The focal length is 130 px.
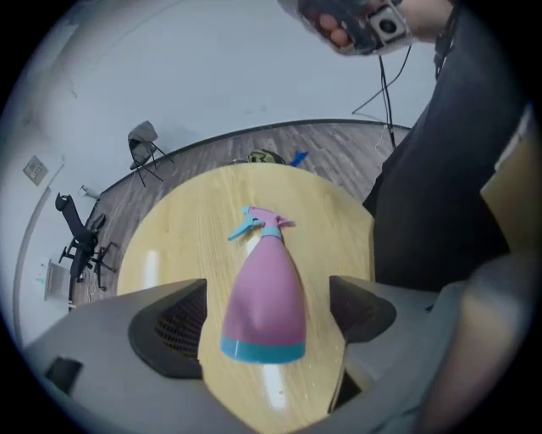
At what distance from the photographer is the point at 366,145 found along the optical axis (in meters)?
1.720

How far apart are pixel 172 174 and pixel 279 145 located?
1940 millimetres

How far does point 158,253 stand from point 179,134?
275.7 centimetres

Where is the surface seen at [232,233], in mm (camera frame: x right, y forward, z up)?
(-83, 271, -38)

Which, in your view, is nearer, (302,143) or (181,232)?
(181,232)

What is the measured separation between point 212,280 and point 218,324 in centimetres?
8.3

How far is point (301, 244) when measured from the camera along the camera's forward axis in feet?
0.826

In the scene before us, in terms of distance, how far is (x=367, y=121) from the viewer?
2035 mm

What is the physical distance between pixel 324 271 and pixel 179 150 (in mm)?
3136

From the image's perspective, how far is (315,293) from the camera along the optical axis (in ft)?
0.656

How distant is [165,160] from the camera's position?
2.205 metres

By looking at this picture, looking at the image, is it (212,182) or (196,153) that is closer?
(212,182)

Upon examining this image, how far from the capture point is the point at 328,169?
1531 mm

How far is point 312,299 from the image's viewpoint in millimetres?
196

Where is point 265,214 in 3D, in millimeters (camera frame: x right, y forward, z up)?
(-11, 262, 4)

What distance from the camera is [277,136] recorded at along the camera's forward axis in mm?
2029
